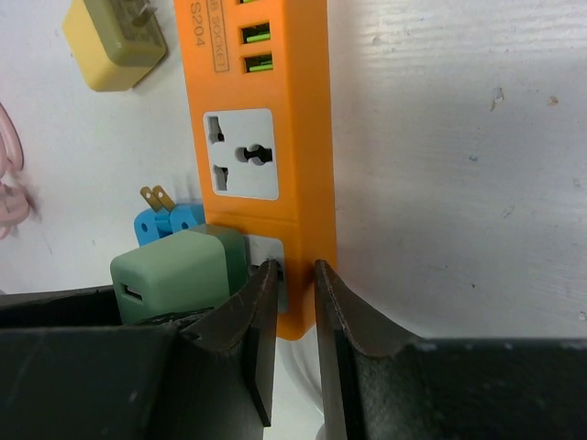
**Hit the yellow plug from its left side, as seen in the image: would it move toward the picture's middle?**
Yes.

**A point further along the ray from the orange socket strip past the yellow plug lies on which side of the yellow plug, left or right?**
Left.

